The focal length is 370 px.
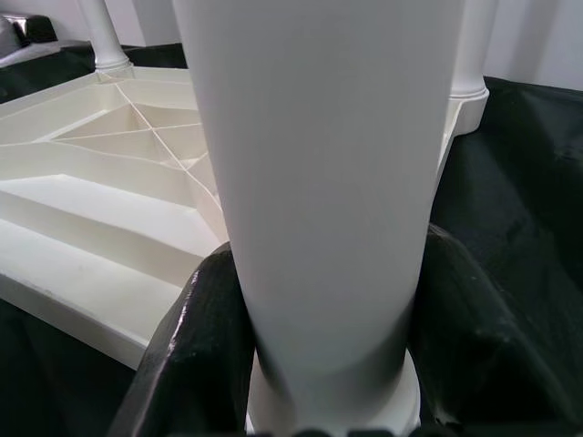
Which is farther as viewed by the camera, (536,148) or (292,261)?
(536,148)

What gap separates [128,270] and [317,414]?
0.165 metres

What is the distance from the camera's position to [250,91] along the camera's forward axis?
0.050 m

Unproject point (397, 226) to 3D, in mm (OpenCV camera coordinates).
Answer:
(16, 2, 56)

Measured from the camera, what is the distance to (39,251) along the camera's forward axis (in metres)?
0.220

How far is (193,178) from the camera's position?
0.248 metres

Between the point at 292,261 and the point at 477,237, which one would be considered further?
the point at 477,237

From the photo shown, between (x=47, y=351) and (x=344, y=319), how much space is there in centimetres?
18.5

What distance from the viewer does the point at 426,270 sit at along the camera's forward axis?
0.067m

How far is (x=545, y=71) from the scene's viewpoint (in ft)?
1.460

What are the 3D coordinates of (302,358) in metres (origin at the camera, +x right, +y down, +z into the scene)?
(0.002, 0.026, 0.066)

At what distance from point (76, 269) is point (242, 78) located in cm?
20.0

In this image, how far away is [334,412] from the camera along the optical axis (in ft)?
0.243

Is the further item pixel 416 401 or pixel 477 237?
pixel 477 237

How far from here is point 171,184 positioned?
256mm

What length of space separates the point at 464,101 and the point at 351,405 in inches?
12.46

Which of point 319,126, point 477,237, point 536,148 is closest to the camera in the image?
point 319,126

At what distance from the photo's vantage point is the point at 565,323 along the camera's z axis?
182mm

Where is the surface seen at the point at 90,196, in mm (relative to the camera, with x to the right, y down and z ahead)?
(-146, -13, 268)

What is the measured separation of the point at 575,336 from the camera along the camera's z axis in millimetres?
177

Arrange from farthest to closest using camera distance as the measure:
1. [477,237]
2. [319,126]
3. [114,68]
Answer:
1. [114,68]
2. [477,237]
3. [319,126]

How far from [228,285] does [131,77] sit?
476 millimetres

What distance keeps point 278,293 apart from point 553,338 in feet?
0.583
